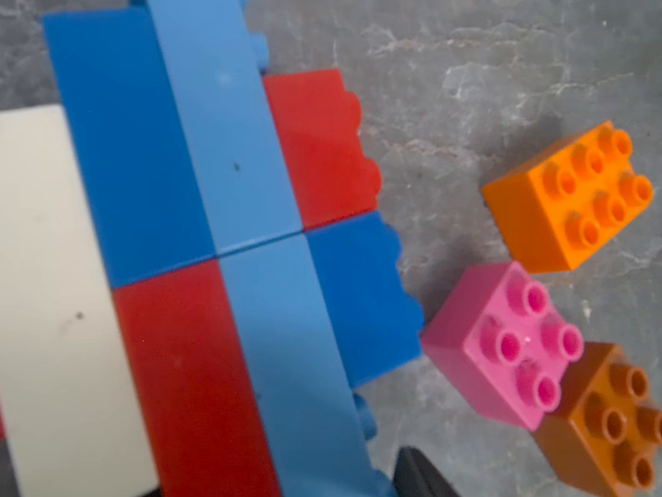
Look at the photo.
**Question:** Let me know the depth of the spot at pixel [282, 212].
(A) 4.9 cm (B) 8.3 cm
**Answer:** B

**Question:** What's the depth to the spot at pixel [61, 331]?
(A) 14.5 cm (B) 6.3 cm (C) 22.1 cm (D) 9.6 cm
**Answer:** B

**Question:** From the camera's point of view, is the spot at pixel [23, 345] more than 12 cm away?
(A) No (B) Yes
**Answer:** A

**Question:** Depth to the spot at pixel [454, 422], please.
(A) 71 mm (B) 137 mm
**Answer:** B

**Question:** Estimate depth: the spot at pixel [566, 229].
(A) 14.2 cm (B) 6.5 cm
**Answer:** A

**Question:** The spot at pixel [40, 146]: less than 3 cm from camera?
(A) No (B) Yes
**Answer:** A

